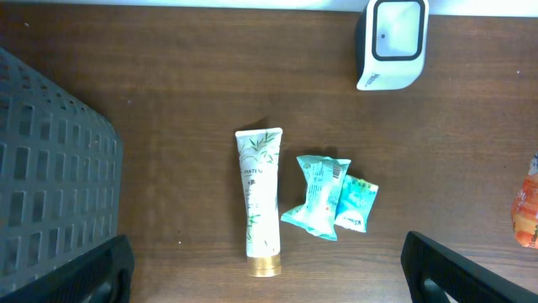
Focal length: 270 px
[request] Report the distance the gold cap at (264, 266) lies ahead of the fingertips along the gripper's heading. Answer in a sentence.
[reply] The axial distance from the jaws to the gold cap at (264, 266) is 19.9 cm.
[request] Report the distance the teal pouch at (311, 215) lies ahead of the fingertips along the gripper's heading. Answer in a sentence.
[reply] The axial distance from the jaws to the teal pouch at (311, 215) is 23.5 cm.
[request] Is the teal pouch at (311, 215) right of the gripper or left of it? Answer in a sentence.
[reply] Horizontally, the teal pouch at (311, 215) is offset from the gripper to the right.
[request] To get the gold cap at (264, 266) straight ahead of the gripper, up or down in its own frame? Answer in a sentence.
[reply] To aim directly at the gold cap at (264, 266), the end effector must shift, in its own frame, down.
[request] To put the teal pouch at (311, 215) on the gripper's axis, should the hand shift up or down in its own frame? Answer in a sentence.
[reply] In gripper coordinates, the vertical direction toward the teal pouch at (311, 215) is down.
